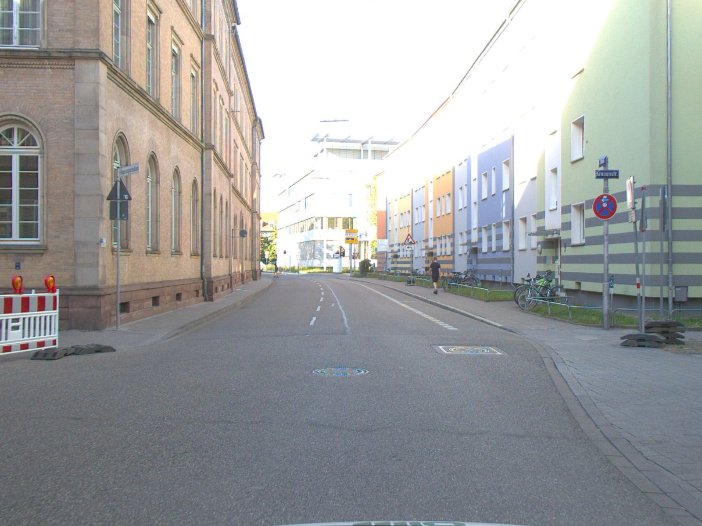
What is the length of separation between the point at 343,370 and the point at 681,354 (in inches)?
249

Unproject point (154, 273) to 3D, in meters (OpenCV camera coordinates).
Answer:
(-5.78, 0.30, 21.02)

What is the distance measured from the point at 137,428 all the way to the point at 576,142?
2087cm

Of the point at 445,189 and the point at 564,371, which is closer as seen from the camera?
the point at 564,371

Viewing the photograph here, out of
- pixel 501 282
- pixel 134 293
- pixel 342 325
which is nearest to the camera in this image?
pixel 342 325

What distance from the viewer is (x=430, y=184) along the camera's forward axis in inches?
2198

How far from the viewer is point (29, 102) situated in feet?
52.7

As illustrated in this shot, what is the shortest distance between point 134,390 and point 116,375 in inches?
53.5

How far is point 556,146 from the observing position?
1026 inches

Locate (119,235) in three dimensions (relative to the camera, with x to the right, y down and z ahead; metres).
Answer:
(-5.25, -0.60, 16.22)

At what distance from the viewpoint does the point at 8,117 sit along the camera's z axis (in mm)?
16035

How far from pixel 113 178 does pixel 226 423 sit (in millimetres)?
12004

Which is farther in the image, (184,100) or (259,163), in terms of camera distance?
(259,163)

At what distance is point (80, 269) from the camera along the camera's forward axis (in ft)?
52.5

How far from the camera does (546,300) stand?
2320cm

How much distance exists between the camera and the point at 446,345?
13416 mm

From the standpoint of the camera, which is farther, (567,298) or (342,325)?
(567,298)

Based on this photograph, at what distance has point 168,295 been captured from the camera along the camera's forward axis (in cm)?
2249

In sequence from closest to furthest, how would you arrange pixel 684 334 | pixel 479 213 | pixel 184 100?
pixel 684 334 < pixel 184 100 < pixel 479 213

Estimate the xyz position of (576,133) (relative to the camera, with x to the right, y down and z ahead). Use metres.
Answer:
(7.80, -4.28, 24.25)

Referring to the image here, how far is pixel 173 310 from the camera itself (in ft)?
73.8

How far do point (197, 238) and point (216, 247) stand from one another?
3.36 metres

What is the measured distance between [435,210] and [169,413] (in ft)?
156
